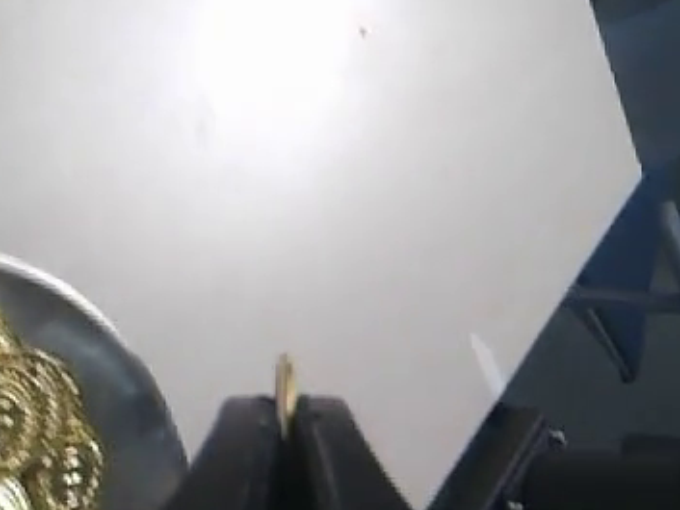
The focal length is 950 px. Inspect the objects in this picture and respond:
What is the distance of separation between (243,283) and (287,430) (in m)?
0.30

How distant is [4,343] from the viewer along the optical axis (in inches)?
11.60

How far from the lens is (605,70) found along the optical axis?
83.0 centimetres

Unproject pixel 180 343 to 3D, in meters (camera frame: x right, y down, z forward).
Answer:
(-0.062, 0.034, 0.366)

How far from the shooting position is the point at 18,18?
0.32 metres

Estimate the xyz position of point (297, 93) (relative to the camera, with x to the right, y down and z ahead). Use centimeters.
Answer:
(-2.0, -7.8, 45.4)

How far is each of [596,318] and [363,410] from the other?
1.00 m

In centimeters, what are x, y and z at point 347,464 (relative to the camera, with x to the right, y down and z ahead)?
(0.1, 2.1, 9.7)

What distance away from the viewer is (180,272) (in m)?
0.37

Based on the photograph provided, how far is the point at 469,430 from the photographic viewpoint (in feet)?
1.77

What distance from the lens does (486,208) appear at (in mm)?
600

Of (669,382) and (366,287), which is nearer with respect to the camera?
(366,287)

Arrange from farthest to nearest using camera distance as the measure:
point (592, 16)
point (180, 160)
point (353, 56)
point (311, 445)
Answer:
point (592, 16) → point (353, 56) → point (180, 160) → point (311, 445)

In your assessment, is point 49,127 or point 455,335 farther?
point 455,335

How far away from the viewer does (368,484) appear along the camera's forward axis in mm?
94

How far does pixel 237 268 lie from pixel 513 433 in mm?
225

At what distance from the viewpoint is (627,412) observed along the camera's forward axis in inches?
91.08

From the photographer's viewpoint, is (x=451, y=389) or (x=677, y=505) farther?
(x=451, y=389)

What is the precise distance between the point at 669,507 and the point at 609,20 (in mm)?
1227

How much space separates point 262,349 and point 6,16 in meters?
0.17

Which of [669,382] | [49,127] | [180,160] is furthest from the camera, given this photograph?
[669,382]

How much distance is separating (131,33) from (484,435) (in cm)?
30.9

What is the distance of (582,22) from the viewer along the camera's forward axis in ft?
2.63
